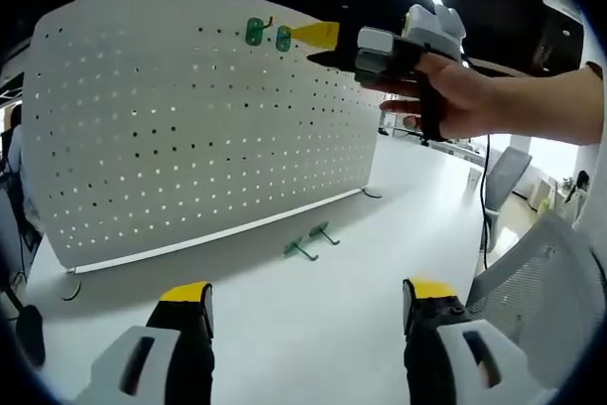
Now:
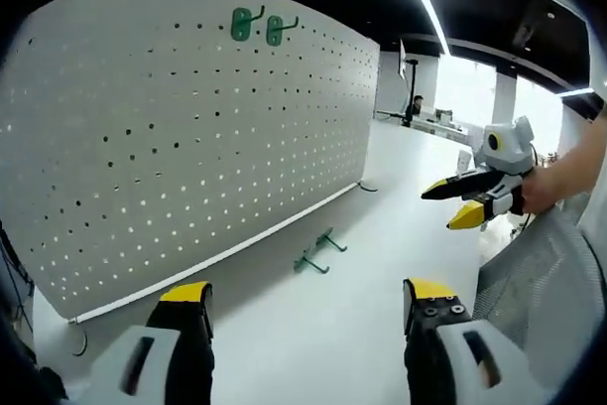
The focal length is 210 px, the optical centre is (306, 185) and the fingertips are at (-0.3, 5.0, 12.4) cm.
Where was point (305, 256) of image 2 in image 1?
[297, 243]
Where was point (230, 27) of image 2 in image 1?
[245, 33]
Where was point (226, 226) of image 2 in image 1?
[228, 207]
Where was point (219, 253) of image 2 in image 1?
[219, 231]
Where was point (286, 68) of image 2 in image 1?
[293, 72]
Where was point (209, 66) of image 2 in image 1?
[224, 65]
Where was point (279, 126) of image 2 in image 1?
[284, 123]
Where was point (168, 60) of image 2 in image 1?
[189, 57]
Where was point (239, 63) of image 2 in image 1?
[251, 64]
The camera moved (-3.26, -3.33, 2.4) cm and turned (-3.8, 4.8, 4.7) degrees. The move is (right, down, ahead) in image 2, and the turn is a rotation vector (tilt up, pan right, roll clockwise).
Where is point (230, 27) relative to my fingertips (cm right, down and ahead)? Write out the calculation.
Same point in image 1: (245, 33)
Lens distortion: too large to triangulate
Depth by eye ≈ 17.6 cm
Right of the camera ≈ -8.5 cm
Down from the camera ≈ -17.9 cm
Offset = (right, down, depth) - fingertips = (-8.5, -17.9, 17.6) - (-0.3, 5.0, 12.4) = (-8.2, -22.9, 5.2) cm
Between the fingers? no
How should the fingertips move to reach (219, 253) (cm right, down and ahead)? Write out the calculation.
Same point in image 1: (219, 231)
Lens distortion: too large to triangulate
Depth by eye ≈ 28.4 cm
Right of the camera ≈ -12.9 cm
Down from the camera ≈ 10.1 cm
Offset = (right, down, depth) - fingertips = (-12.9, 10.1, 28.4) - (-0.3, 5.0, 12.4) = (-12.6, 5.1, 16.0) cm
Between the fingers? no
